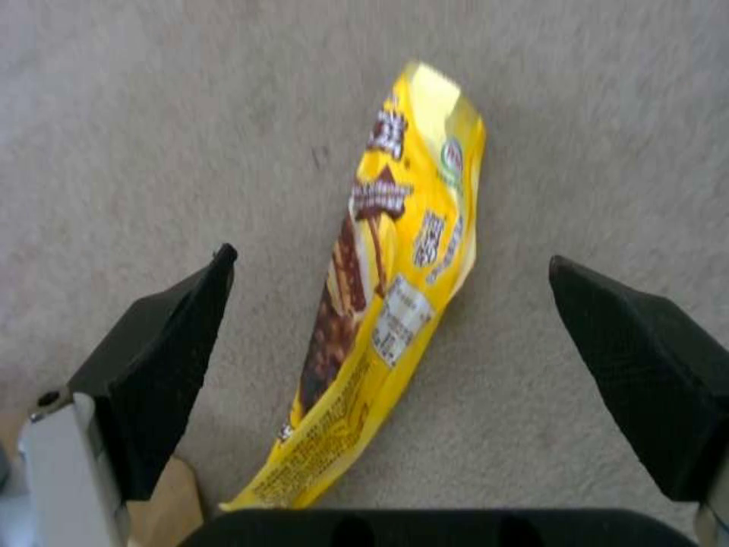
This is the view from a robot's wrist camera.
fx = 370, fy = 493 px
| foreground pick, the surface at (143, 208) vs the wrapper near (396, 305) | the wrapper near (396, 305) |
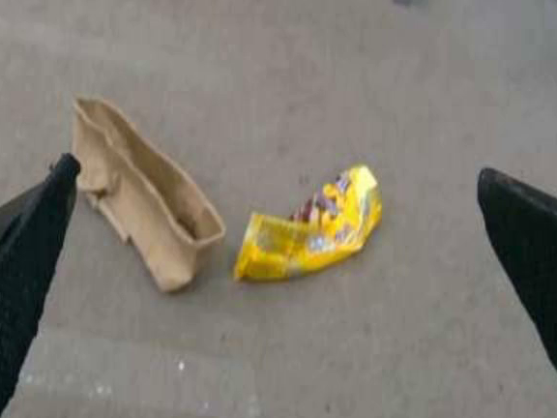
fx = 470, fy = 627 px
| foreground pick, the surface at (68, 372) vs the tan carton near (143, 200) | the surface at (68, 372) |
